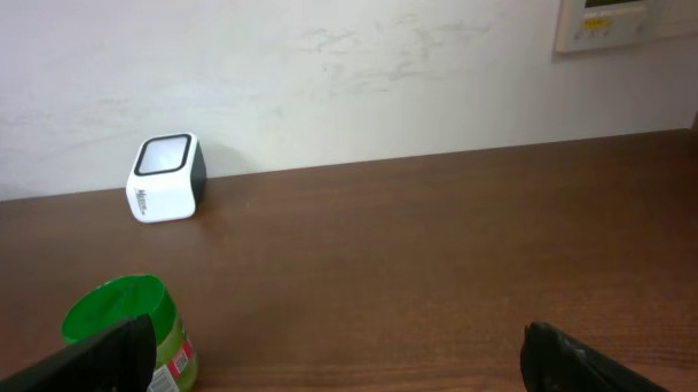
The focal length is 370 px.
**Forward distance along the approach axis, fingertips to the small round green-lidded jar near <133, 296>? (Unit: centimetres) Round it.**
13 centimetres

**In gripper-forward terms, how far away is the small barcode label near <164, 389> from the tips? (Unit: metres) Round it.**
0.11 metres

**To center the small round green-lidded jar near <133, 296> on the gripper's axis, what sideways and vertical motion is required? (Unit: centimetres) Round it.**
left by 14 centimetres / down by 9 centimetres

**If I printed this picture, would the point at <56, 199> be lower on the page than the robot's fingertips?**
no

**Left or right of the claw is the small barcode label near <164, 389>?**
left

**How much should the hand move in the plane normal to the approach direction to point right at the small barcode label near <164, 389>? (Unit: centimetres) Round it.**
left by 11 centimetres / down by 15 centimetres

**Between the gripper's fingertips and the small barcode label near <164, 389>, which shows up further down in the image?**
the small barcode label near <164, 389>

